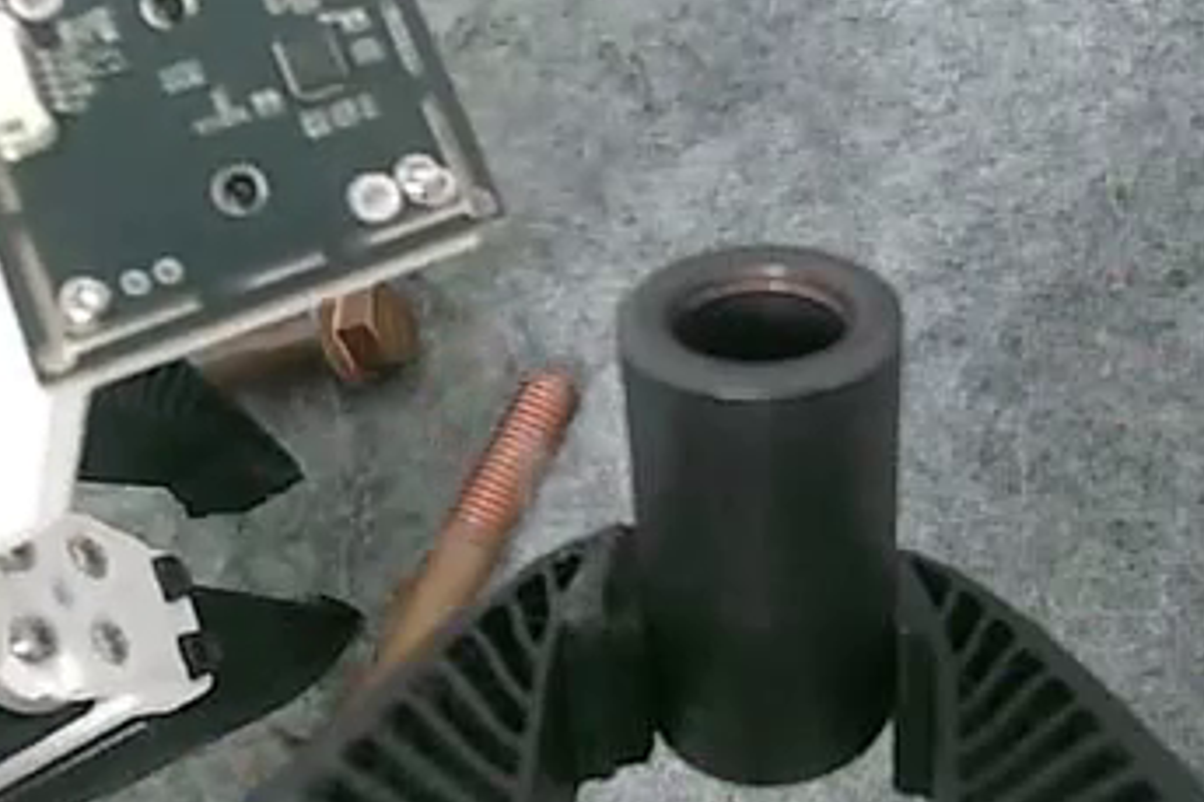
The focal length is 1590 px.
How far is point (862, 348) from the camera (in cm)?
11.2
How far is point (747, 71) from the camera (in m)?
0.269
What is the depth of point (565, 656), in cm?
11.7
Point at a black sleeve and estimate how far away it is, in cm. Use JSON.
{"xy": [757, 485], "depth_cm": 11.0}
